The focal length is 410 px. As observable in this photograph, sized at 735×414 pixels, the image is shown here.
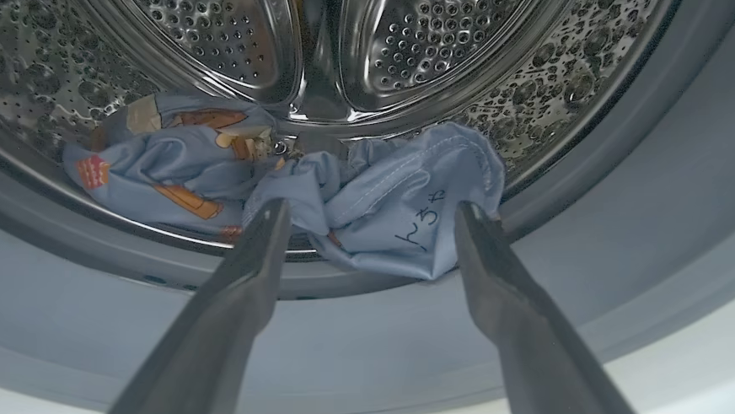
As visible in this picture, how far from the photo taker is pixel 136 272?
22.4 cm

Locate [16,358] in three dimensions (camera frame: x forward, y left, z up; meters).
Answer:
(0.187, 0.153, -0.066)

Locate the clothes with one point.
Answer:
[202, 169]

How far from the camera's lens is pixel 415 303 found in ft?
0.621

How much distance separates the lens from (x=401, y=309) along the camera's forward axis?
0.191m

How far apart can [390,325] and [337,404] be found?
0.038m

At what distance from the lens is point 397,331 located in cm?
18.5

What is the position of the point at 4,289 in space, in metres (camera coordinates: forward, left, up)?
(0.193, 0.165, -0.038)

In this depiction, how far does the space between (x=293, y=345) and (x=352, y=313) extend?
0.031 metres

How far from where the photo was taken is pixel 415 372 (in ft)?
0.559

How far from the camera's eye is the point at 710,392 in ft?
0.493

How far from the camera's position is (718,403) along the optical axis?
150 millimetres

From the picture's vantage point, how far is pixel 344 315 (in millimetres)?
201

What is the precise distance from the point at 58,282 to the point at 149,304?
0.043 m
